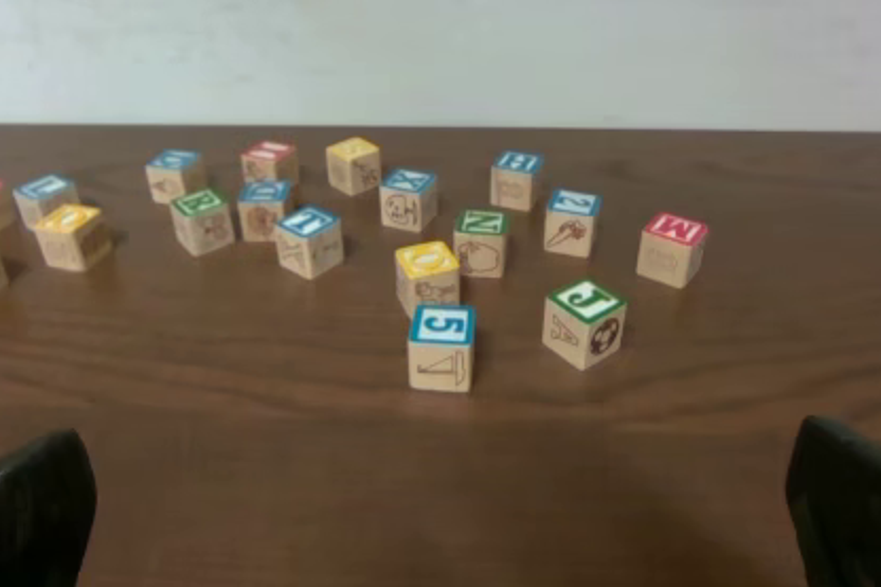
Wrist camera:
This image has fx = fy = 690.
Operator: Say whether the red-lettered cube is less than 22 inches from the pincer tips. Answer yes or no.
Robot: Yes
